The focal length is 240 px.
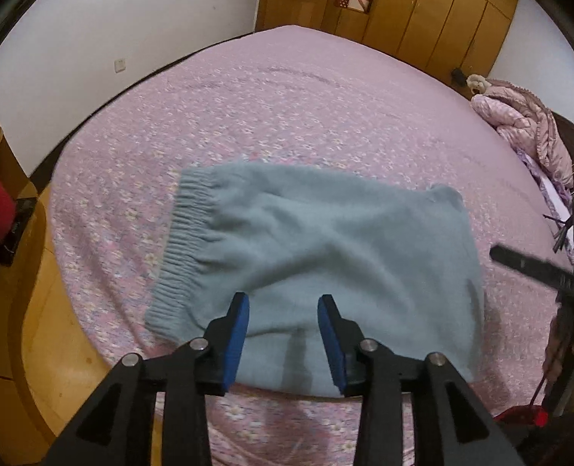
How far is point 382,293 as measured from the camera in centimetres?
16.5

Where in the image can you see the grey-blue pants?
[322, 258]

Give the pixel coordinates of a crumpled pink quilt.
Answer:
(520, 128)

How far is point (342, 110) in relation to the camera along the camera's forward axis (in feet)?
1.084

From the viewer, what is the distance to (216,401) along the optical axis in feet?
0.389

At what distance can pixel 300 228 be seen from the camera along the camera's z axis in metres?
0.173

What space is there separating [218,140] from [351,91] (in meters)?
0.316

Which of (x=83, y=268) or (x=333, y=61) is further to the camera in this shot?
(x=333, y=61)

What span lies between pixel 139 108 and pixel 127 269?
24.5cm

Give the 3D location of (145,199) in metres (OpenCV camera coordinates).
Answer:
(-0.129, -0.031, 0.185)

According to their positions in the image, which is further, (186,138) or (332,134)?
(332,134)

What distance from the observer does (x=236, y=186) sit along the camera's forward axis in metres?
0.173

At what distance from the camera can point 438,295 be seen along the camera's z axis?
16.9cm

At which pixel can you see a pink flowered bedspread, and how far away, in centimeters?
[310,113], 30.2 centimeters

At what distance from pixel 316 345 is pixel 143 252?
153 mm

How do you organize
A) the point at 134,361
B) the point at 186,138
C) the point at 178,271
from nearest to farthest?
the point at 134,361 < the point at 178,271 < the point at 186,138

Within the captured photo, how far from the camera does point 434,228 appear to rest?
197mm

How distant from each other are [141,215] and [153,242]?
31 millimetres

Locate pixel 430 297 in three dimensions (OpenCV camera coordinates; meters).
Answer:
(0.123, 0.054, 0.168)

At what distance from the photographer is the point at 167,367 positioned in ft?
0.199
